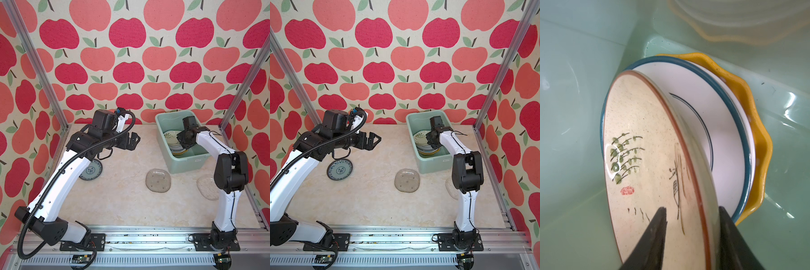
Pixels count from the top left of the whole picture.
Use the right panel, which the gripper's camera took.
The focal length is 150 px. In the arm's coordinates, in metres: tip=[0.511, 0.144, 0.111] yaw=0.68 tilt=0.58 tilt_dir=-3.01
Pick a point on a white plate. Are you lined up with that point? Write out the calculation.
White plate: pixel (705, 117)
Going straight down, the gripper lands at: (688, 215)
Error right in the picture ≈ -0.005 m (measured parallel to the ground, though from here the point appears right of the landing spot)
Error up in the picture ≈ 0.054 m
Picture right, in the arm's axes = (cos(yaw), sin(yaw)) = (cos(0.68), sin(0.68)) = (0.778, 0.629)
Picture up, in the arm's axes = (-sin(yaw), cos(yaw)) = (-0.629, 0.778)
Move = error right × picture right + error up × picture up = -0.005 × (0.778, 0.629) + 0.054 × (-0.629, 0.778) = (-0.038, 0.039) m
New position = tip + move = (0.511, 0.144) + (-0.038, 0.039) = (0.473, 0.183) m
Distance to move = √((-0.038)² + 0.039²) = 0.054 m
Lined up (within 0.02 m)? 0.054 ≥ 0.02, so no
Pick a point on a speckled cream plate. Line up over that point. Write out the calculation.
Speckled cream plate: pixel (647, 151)
Going straight down, the gripper lands at: (688, 215)
Error right in the picture ≈ -0.071 m
Error up in the picture ≈ 0.016 m
Picture right, in the arm's axes = (cos(yaw), sin(yaw)) = (cos(0.68), sin(0.68)) = (0.778, 0.629)
Picture up, in the arm's axes = (-sin(yaw), cos(yaw)) = (-0.629, 0.778)
Move = error right × picture right + error up × picture up = -0.071 × (0.778, 0.629) + 0.016 × (-0.629, 0.778) = (-0.065, -0.032) m
New position = tip + move = (0.511, 0.144) + (-0.065, -0.032) = (0.446, 0.112) m
Distance to move = √((-0.065)² + (-0.032)²) = 0.072 m
Lined up before the move (within 0.02 m)? 0.072 ≥ 0.02, so no
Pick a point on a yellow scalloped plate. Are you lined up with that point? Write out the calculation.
Yellow scalloped plate: pixel (759, 130)
Going straight down, the gripper lands at: (688, 215)
Error right in the picture ≈ 0.032 m
Error up in the picture ≈ 0.043 m
Picture right, in the arm's axes = (cos(yaw), sin(yaw)) = (cos(0.68), sin(0.68)) = (0.778, 0.629)
Picture up, in the arm's axes = (-sin(yaw), cos(yaw)) = (-0.629, 0.778)
Move = error right × picture right + error up × picture up = 0.032 × (0.778, 0.629) + 0.043 × (-0.629, 0.778) = (-0.002, 0.054) m
New position = tip + move = (0.511, 0.144) + (-0.002, 0.054) = (0.509, 0.198) m
Distance to move = √((-0.002)² + 0.054²) = 0.054 m
Lined up (within 0.02 m)? 0.054 ≥ 0.02, so no
